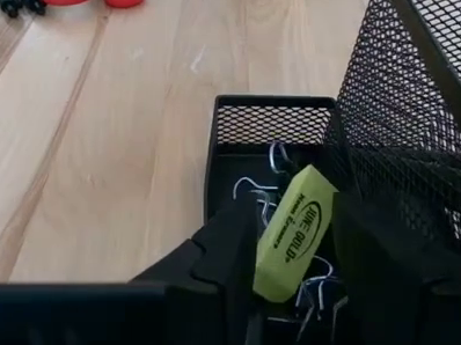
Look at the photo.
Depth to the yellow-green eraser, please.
13.7 centimetres.

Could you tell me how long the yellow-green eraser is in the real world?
5.0 centimetres.

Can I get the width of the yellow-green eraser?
2.0 centimetres.

